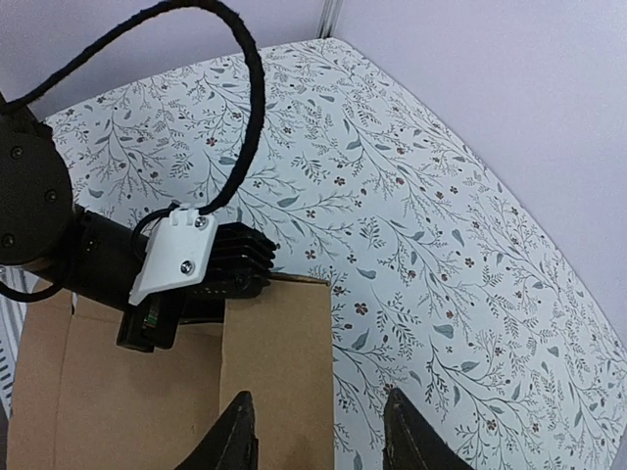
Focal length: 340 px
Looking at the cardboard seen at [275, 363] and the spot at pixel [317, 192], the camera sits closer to the cardboard seen at [275, 363].
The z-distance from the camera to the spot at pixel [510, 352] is 410 mm.
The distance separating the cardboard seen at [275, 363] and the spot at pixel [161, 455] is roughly 217 mm.
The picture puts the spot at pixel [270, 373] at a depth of 162 mm.
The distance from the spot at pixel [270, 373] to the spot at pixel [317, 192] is 345 mm.
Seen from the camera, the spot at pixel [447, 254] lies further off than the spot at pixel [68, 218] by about 358 mm.
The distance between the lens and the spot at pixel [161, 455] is 253 mm.
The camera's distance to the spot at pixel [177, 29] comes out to 546 mm.
